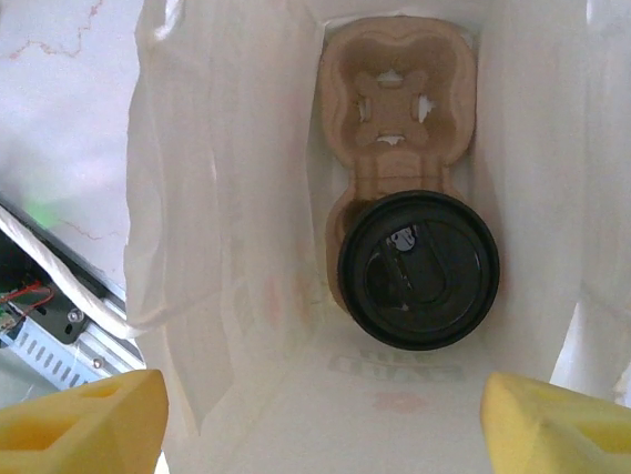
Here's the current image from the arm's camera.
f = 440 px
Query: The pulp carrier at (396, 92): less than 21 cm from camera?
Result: No.
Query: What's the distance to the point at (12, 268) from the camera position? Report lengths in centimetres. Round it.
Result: 39 cm.
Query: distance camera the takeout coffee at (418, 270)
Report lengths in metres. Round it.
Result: 0.23 m.
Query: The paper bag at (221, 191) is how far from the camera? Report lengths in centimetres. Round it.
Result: 17 cm.
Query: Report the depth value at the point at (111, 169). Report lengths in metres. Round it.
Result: 0.39 m.
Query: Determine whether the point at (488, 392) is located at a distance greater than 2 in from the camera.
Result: Yes.
